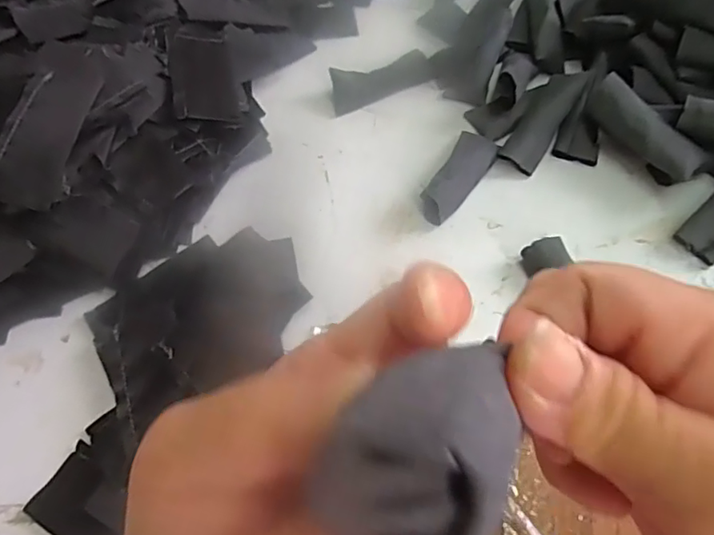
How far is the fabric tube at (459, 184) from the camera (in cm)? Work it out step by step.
Edge pixels: (484, 136), (428, 221)
Physical span ≈ 8.8 cm
Span in pixels = √((484 − 428)² + (221 − 136)²) = 102 px
Focal length ≈ 540 px
Depth = focal length × physical span ÷ span in pixels = 540 × 8.8 ÷ 102 = 46.6 cm
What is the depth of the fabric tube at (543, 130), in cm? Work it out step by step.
Edge pixels: (584, 71), (523, 173)
Physical span ≈ 10.6 cm
Span in pixels = √((584 − 523)² + (173 − 71)²) = 119 px
Depth = focal length × physical span ÷ span in pixels = 540 × 10.6 ÷ 119 = 48.1 cm
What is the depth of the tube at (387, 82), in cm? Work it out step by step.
Edge pixels: (332, 92), (432, 71)
Physical span ≈ 10.2 cm
Span in pixels = √((432 − 332)² + (92 − 71)²) = 102 px
Depth = focal length × physical span ÷ span in pixels = 540 × 10.2 ÷ 102 = 54.0 cm
